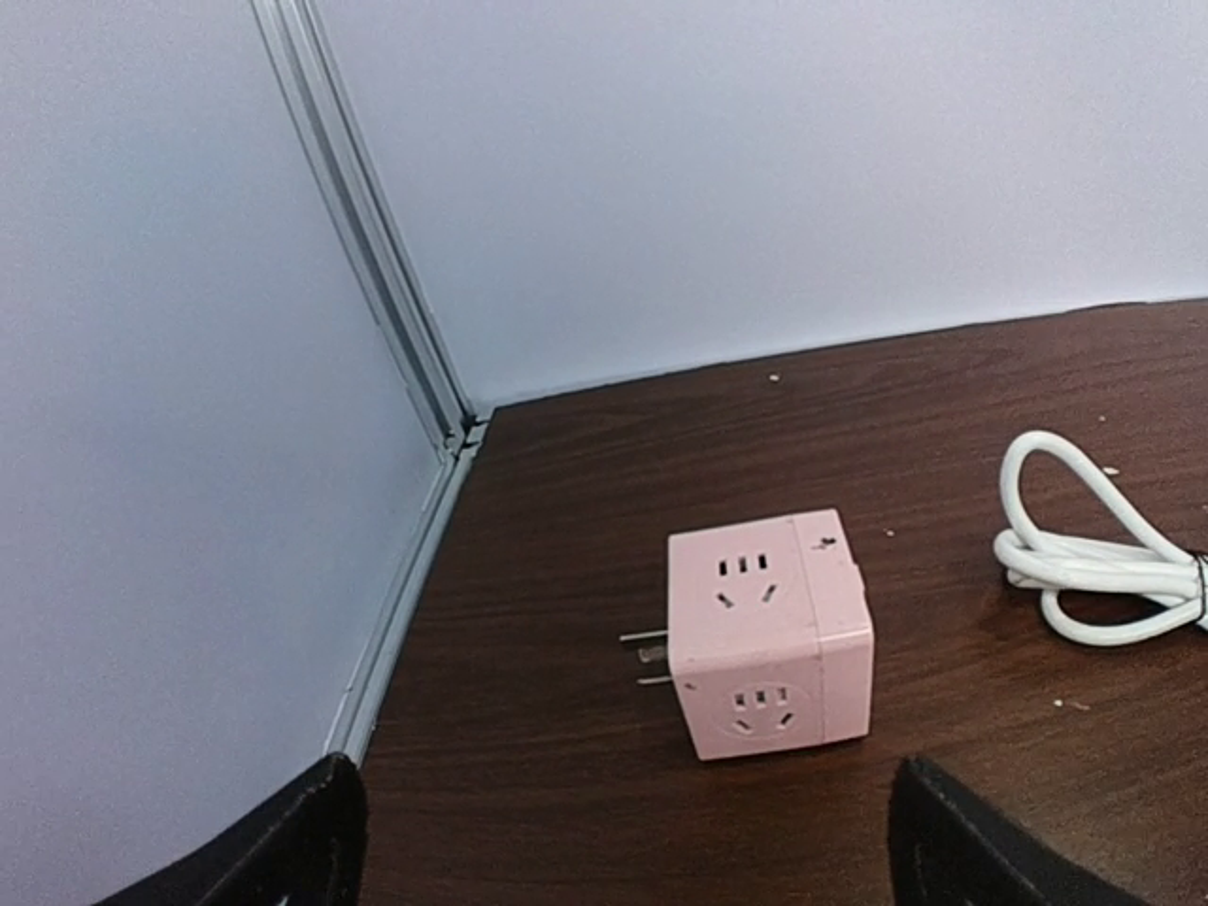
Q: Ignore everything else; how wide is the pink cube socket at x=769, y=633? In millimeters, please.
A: roughly 58 millimeters
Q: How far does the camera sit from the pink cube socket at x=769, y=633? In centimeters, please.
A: Estimated at 17.2 centimeters.
